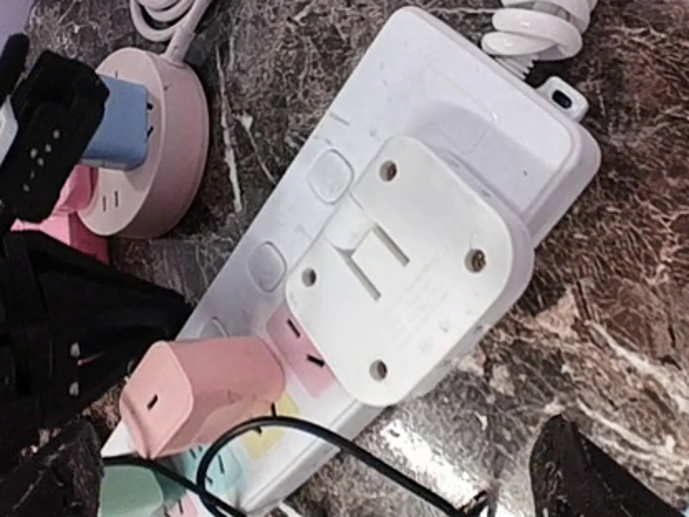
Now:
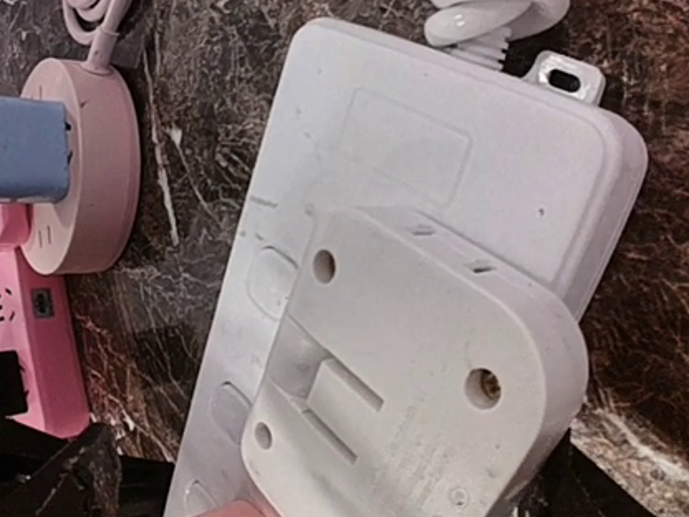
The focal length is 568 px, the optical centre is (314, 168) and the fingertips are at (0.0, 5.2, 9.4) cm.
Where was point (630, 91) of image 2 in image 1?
[611, 101]
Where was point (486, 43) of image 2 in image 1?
[519, 61]
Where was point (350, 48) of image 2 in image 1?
[429, 35]
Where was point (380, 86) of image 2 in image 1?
[443, 67]
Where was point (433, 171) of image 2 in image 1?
[464, 130]
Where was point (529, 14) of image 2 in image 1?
[553, 49]
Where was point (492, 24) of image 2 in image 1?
[528, 50]
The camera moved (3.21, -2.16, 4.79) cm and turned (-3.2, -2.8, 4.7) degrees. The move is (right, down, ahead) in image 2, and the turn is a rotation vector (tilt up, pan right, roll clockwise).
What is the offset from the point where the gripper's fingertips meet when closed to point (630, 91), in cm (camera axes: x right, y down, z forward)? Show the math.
Match in image 1: (611, 101)
Lens distortion: too large to triangulate
Depth by eye ≈ 10.4 cm
Right of the camera ≈ 6.5 cm
Down from the camera ≈ -1.6 cm
Offset = (right, down, depth) - fingertips = (6.5, -1.6, 10.4) - (0.0, 5.2, 9.4) = (6.5, -6.8, 1.0) cm
Would the fingertips close on that exact spot? no
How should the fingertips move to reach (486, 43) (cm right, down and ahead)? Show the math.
Match in image 1: (519, 61)
Lens distortion: too large to triangulate
Depth by eye ≈ 10.4 cm
Right of the camera ≈ 3.3 cm
Down from the camera ≈ -2.4 cm
Offset = (right, down, depth) - fingertips = (3.3, -2.4, 10.4) - (0.0, 5.2, 9.4) = (3.3, -7.6, 1.0) cm
Would the fingertips close on that exact spot? no
